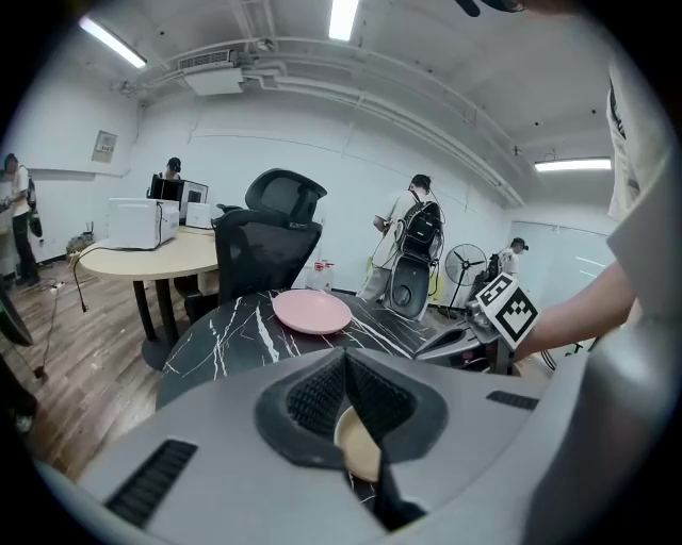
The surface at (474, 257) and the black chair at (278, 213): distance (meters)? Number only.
3.49
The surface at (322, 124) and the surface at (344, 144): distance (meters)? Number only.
0.47
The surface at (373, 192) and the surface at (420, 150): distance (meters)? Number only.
1.17
